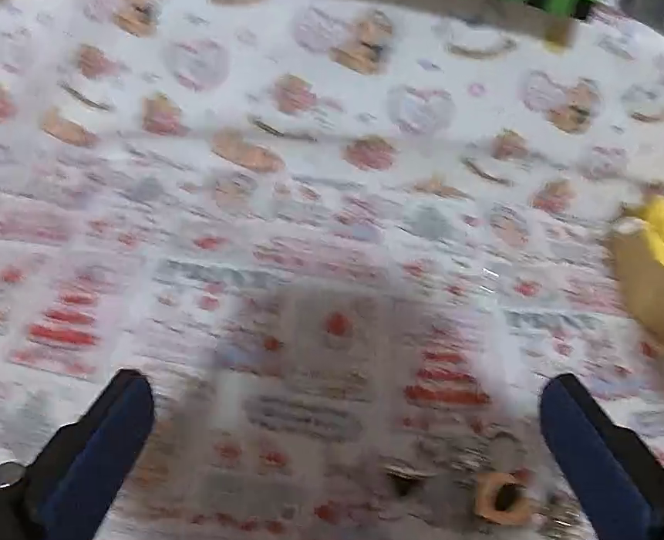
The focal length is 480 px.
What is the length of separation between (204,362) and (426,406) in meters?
0.094

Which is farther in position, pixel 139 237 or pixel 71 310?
pixel 139 237

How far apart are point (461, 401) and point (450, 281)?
73mm

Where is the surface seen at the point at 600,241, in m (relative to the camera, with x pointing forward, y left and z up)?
(0.293, -0.187, 0.018)

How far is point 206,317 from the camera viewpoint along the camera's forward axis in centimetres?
20.6

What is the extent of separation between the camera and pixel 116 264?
224 mm

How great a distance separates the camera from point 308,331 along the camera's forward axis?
21.0cm

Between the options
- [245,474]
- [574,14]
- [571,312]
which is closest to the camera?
[245,474]

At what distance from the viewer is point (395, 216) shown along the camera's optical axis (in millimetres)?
281

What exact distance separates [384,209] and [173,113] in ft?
0.470

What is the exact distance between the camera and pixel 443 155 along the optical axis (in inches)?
11.16

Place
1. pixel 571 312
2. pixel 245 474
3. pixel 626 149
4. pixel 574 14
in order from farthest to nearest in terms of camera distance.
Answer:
1. pixel 626 149
2. pixel 571 312
3. pixel 574 14
4. pixel 245 474

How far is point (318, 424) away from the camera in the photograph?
0.179 metres

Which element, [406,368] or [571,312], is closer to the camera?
[406,368]

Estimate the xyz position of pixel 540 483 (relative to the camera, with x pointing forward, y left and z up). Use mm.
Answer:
(166, -84, -88)

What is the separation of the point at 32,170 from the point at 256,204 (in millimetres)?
171

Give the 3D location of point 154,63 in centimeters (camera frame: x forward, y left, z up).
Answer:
(24.6, 10.6, 12.0)

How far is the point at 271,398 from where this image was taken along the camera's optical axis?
183 mm

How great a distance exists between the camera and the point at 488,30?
0.735ft

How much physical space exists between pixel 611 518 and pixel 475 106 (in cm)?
23.7

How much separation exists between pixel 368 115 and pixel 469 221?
9.1 cm

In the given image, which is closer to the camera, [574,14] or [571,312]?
[574,14]

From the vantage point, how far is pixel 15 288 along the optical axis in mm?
208
